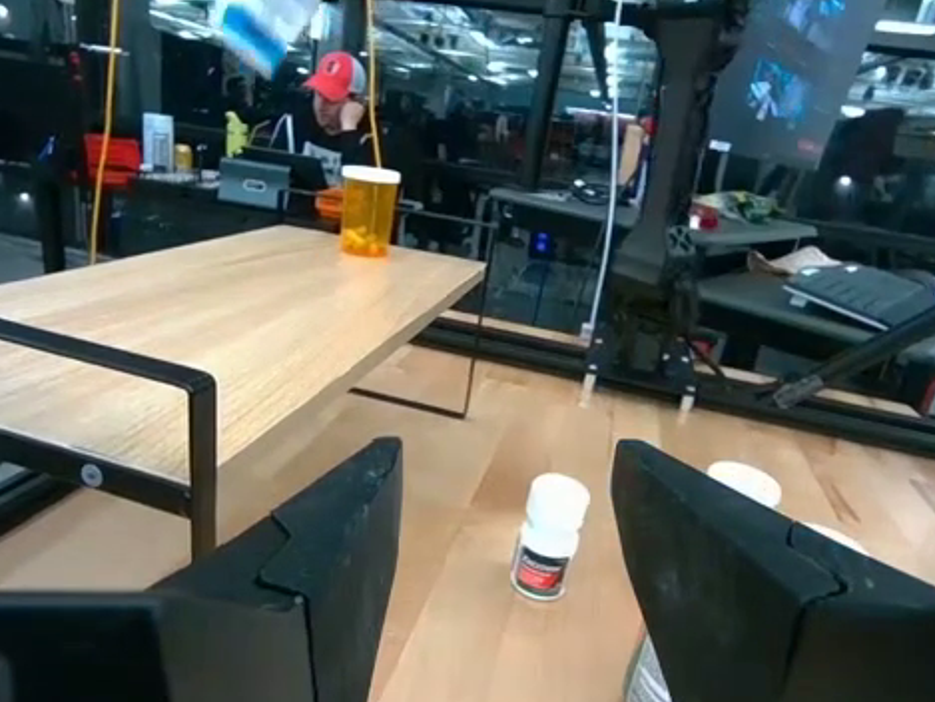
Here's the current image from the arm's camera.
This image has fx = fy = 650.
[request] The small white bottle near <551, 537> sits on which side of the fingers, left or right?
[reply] right
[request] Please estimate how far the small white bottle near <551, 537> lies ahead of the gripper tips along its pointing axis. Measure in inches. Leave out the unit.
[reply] 8.4
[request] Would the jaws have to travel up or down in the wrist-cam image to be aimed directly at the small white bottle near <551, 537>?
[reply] down
